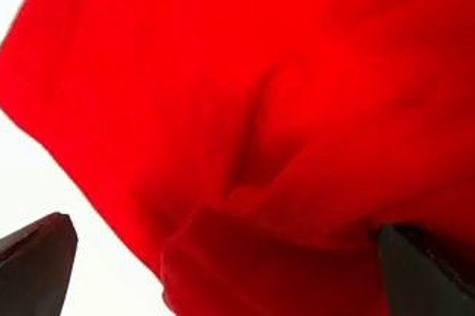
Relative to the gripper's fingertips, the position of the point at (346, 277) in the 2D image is lower.
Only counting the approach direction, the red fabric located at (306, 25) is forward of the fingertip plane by 3 cm.
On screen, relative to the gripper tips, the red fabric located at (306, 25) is higher.
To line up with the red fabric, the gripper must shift right.
